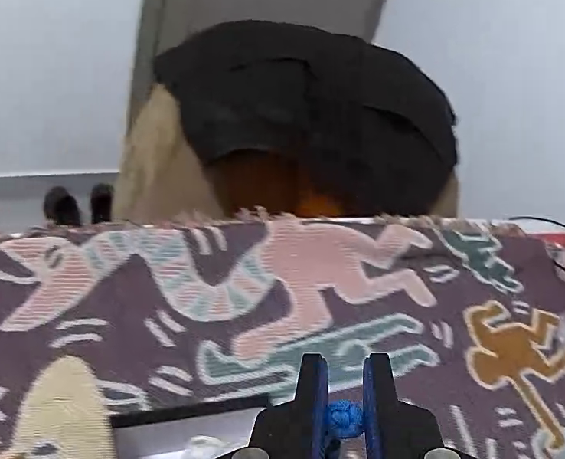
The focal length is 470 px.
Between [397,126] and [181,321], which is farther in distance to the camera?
[397,126]

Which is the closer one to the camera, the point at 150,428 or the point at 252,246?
the point at 150,428

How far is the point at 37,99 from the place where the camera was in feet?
4.723

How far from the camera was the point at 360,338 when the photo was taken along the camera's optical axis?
0.420m

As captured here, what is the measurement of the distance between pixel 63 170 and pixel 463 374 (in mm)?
1638

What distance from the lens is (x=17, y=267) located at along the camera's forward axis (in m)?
0.379

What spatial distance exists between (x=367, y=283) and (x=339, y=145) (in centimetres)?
26.6

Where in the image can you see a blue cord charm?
[341, 418]

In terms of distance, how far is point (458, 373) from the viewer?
405mm

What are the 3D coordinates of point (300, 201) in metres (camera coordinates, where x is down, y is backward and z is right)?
(-0.047, -0.778, 0.029)

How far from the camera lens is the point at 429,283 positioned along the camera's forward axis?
0.510 meters

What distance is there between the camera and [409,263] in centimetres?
52.6

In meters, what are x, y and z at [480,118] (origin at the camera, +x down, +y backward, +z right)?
(-0.328, -1.256, 0.566)

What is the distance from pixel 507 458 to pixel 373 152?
46.7cm

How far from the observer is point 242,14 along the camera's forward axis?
1.521 meters

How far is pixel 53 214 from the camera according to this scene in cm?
156.7

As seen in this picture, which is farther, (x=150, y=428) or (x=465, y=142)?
(x=465, y=142)

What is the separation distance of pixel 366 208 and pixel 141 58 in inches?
45.53
